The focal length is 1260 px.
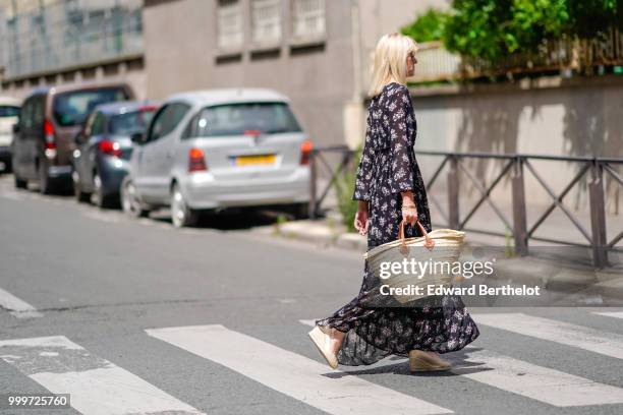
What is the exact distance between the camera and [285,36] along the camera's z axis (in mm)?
25250

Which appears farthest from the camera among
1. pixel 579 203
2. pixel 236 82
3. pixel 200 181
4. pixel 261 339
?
pixel 236 82

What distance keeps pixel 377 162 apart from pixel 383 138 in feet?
0.48

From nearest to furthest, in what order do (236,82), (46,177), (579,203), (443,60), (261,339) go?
1. (261,339)
2. (579,203)
3. (443,60)
4. (46,177)
5. (236,82)

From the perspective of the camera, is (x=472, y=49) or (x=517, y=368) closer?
(x=517, y=368)

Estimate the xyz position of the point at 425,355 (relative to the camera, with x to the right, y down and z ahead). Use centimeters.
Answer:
(63, 82, 698)

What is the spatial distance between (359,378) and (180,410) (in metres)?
1.20

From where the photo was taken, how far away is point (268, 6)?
1030 inches

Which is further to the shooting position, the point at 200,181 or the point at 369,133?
the point at 200,181

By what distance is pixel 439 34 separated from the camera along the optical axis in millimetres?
18594

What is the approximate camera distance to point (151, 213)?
1956cm

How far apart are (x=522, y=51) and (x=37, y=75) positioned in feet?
101

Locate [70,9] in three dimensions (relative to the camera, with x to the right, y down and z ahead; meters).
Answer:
(-7.55, -6.21, 39.47)

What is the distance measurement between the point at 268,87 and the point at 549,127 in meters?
10.4

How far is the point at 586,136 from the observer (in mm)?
15805

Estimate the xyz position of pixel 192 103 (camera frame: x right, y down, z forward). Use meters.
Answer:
(-1.53, -1.35, 16.28)

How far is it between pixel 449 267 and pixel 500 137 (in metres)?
11.1

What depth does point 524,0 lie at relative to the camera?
15.6 meters

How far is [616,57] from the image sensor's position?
49.2 ft

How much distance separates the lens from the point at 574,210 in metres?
11.5

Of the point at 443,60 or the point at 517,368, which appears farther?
the point at 443,60

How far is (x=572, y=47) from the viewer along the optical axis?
1571 centimetres

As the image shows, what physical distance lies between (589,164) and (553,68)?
5.50 meters
